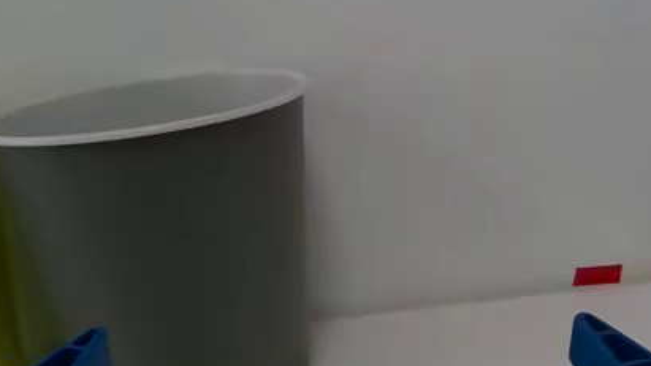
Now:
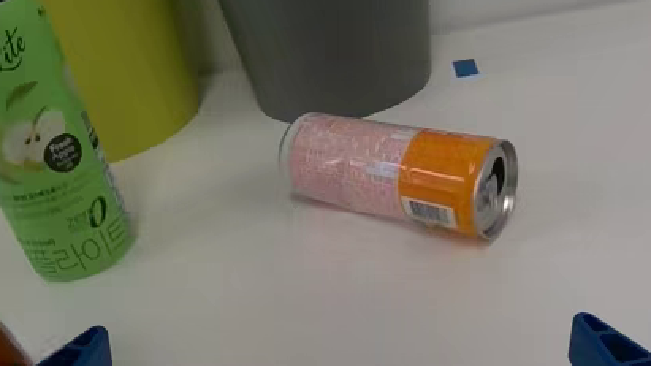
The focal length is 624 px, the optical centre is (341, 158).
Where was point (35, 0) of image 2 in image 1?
out of view
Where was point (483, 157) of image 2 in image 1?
out of view
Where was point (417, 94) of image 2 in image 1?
out of view
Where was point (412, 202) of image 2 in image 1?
out of view
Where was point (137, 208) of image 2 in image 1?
out of view
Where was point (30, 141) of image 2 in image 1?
out of view
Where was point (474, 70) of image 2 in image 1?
out of view
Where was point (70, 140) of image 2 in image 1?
out of view
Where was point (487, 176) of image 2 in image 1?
out of view
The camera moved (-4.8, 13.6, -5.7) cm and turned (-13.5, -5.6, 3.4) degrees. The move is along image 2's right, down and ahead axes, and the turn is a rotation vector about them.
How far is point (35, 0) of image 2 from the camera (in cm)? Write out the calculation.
Same point in image 1: out of view, so can't triangulate
Depth ~ 32.1 cm
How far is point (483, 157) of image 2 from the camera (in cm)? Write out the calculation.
Same point in image 1: out of view, so can't triangulate
Depth ~ 31.5 cm
